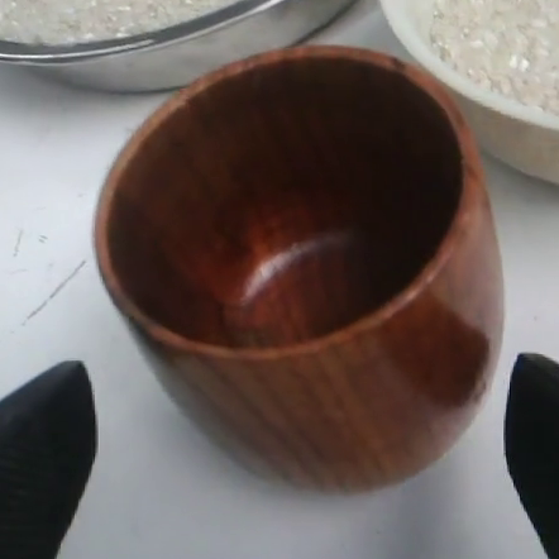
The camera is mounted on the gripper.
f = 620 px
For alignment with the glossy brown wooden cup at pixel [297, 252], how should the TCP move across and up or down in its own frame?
It's 1 millimetre to the right and 22 millimetres up.
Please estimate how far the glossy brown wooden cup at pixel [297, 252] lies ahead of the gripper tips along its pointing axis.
Close to 45 millimetres.
